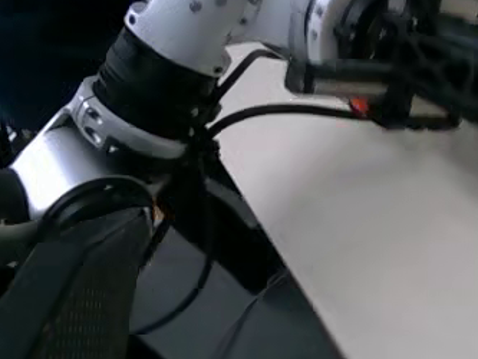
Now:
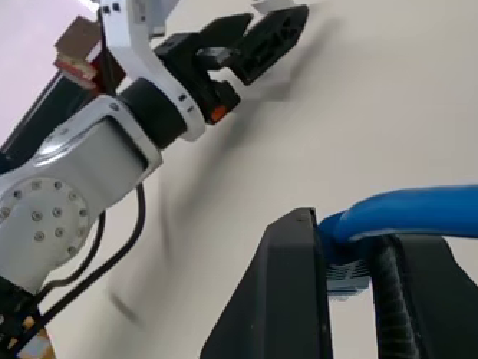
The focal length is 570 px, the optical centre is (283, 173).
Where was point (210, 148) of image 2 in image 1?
hidden
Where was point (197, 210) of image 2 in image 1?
hidden
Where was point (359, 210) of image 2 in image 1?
on the gripper
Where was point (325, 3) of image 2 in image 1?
out of view
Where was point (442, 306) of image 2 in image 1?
on the gripper
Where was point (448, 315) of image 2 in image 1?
on the gripper
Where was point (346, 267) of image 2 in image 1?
on the gripper
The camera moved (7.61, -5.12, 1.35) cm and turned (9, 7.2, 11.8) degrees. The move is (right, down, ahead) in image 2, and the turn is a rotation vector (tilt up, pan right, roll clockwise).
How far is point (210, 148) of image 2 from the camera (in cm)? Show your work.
In image 1: hidden, so can't triangulate
Depth ≈ 41.8 cm
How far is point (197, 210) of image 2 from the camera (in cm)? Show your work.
In image 1: hidden, so can't triangulate
Depth ≈ 38.2 cm
